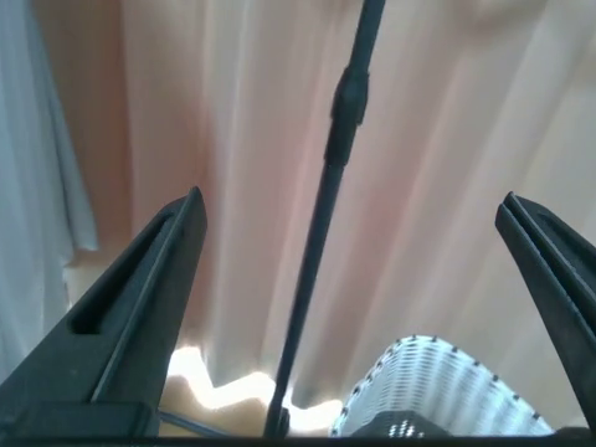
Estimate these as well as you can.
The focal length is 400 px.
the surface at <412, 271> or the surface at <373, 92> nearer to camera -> The surface at <373, 92>.
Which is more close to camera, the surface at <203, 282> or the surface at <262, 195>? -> The surface at <262, 195>.
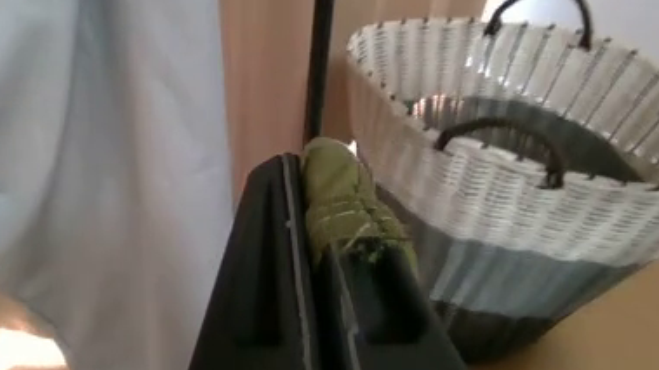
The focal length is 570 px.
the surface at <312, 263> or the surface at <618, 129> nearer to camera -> The surface at <312, 263>.
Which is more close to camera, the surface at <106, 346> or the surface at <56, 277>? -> The surface at <56, 277>.
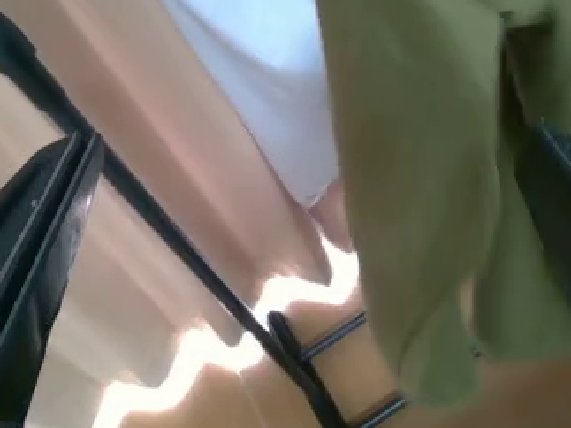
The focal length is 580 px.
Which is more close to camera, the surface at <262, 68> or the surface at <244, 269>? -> The surface at <262, 68>.
